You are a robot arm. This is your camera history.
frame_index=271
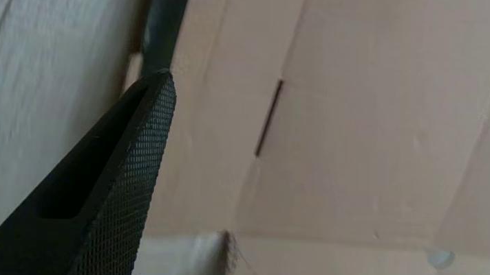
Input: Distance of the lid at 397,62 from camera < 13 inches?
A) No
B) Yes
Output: B)
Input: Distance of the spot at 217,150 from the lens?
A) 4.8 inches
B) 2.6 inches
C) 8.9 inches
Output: C)
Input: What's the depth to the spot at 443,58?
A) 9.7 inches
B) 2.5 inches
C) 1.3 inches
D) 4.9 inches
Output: A)
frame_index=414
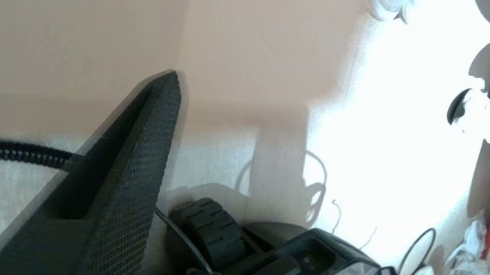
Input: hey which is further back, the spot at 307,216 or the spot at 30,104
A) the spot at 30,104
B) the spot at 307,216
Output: B)
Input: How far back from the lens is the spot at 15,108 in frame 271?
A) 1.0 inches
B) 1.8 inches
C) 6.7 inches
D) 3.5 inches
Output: C)
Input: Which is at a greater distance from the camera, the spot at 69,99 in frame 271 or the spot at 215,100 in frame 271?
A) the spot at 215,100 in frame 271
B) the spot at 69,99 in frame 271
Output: A)
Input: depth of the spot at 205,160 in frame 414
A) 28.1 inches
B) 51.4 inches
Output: A)
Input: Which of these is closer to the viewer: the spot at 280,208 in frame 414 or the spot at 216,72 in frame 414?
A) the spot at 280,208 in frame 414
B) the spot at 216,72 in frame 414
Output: B)
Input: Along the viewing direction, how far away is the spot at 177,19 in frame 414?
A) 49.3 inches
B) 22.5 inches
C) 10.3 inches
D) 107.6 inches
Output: B)
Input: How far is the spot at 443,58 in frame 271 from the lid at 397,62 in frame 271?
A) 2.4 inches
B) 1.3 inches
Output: B)
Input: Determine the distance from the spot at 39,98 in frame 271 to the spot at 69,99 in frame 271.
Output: 0.4 inches.
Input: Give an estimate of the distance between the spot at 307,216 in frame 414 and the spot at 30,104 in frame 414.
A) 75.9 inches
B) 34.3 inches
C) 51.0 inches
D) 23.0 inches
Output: D)
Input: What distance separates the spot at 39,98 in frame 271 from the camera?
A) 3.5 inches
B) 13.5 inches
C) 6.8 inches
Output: C)
